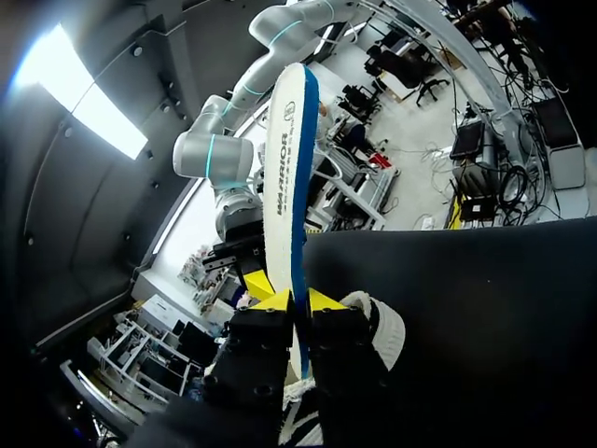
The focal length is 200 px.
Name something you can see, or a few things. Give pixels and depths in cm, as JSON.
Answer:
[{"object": "insole", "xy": [287, 178], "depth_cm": 9.0}]

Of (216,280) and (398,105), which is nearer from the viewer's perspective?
(398,105)

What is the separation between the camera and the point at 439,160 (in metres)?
1.351

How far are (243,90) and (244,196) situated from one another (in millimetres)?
328

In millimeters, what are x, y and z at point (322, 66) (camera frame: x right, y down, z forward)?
(641, -4462, 4475)

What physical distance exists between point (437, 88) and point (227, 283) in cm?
548.9

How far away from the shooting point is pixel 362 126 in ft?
7.920

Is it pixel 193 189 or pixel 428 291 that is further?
pixel 193 189

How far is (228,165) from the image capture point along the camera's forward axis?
0.354 metres

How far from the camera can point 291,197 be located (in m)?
0.089

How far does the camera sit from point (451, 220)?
90.8 cm

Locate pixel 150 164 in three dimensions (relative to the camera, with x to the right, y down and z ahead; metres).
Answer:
(-2.972, -1.088, 2.981)

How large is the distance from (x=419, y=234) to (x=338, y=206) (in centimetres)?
198.6

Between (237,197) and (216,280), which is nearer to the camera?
(237,197)

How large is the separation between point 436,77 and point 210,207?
17.356 feet

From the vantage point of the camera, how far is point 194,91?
2377 mm

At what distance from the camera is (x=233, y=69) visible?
3.087 metres

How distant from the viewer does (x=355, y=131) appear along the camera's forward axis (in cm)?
237.7
